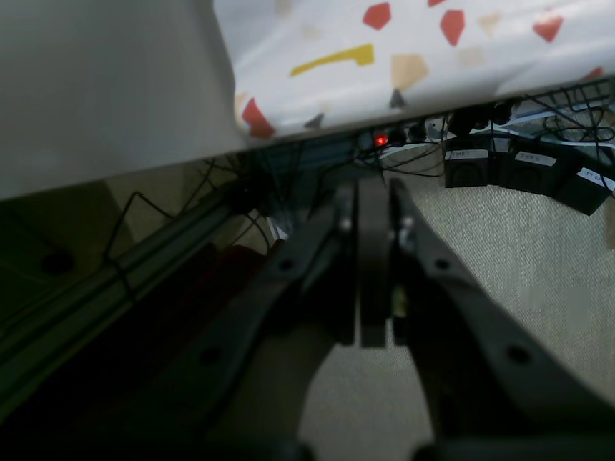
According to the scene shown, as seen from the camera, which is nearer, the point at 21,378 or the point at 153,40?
the point at 153,40

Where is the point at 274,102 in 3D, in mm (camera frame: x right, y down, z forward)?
(-10, -44, 138)

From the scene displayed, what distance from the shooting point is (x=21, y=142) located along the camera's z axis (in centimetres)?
20.8

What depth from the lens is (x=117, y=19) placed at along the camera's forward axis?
0.164m

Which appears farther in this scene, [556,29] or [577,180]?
[577,180]

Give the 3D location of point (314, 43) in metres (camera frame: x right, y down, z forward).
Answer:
(0.003, -0.063, 0.132)

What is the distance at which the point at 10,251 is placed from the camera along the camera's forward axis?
117.6 centimetres

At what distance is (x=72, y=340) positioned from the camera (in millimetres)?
464

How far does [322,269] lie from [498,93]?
0.273 feet

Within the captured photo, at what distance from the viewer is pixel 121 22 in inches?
6.46

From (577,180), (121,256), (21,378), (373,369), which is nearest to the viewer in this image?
(21,378)

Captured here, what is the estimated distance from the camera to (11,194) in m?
0.226

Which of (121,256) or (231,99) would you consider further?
(121,256)

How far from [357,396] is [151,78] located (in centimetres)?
118.5

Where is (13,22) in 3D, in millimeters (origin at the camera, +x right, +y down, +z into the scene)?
(-122, -88, 182)

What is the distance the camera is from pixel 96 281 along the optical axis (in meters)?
0.510

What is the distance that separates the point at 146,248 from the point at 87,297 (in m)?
0.114

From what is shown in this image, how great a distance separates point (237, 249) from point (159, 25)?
64.8 cm

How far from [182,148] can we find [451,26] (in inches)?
4.68

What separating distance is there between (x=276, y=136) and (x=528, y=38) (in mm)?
89

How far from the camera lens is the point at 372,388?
3.791ft

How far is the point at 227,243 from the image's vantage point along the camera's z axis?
766 mm

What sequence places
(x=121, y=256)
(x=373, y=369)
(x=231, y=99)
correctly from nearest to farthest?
1. (x=231, y=99)
2. (x=121, y=256)
3. (x=373, y=369)
